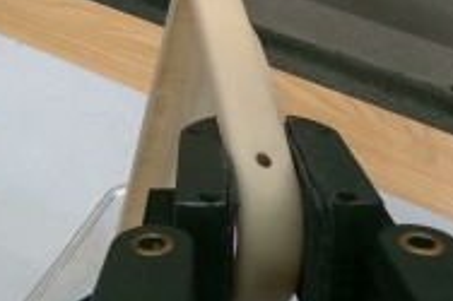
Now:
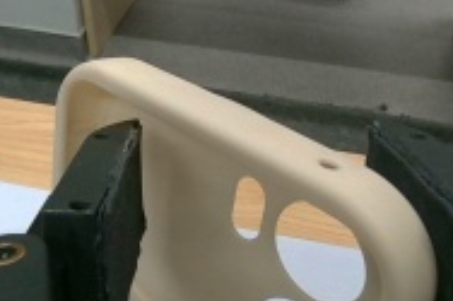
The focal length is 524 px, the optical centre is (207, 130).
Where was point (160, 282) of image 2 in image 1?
hidden
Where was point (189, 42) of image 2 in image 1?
out of view
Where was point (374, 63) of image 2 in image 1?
out of view
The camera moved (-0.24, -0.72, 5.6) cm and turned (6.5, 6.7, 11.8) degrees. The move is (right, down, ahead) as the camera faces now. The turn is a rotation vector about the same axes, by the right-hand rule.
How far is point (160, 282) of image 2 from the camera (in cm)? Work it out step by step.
Same point in image 1: hidden, so can't triangulate
Depth ≈ 14.8 cm
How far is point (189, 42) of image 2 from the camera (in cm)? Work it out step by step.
Same point in image 1: out of view, so can't triangulate
Depth ≈ 163.6 cm
